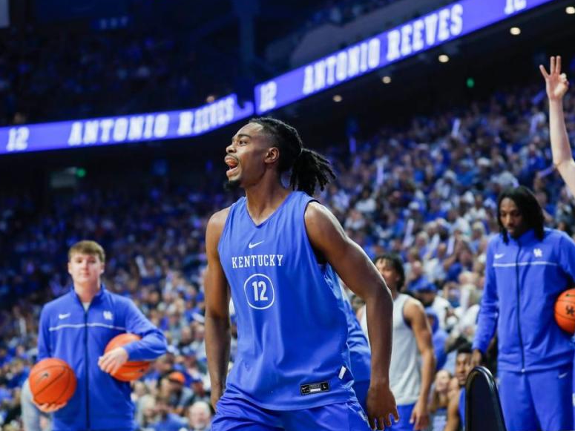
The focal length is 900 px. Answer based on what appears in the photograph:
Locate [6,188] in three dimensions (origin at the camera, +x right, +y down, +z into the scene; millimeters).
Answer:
(-8791, -835, 28390)

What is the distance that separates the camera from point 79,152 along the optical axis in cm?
2557

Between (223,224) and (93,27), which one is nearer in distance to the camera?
(223,224)

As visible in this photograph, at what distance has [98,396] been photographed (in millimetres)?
6254

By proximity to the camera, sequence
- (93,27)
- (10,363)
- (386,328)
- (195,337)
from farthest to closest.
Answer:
1. (93,27)
2. (10,363)
3. (195,337)
4. (386,328)

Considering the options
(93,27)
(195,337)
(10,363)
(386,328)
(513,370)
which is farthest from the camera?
(93,27)

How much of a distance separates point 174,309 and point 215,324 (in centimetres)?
1265

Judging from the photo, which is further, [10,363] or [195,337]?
[10,363]

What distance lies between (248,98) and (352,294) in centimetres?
1070

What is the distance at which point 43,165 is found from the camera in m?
27.2

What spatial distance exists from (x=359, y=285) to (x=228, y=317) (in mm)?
678

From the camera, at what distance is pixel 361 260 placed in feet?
11.8

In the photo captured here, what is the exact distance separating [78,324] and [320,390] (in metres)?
3.36

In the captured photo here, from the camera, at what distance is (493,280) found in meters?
6.08

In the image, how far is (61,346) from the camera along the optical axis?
6.46m

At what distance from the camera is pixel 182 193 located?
82.2ft

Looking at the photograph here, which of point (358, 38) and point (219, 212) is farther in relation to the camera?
point (358, 38)

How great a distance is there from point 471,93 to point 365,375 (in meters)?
14.8

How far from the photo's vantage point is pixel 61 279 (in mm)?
22884

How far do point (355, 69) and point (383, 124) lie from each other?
3.49 m

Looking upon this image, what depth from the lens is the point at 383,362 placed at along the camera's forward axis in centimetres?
351

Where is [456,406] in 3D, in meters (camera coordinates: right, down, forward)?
(1.41, 1.59, 7.46)

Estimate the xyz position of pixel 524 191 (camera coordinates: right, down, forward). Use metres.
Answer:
(1.53, -0.16, 5.79)
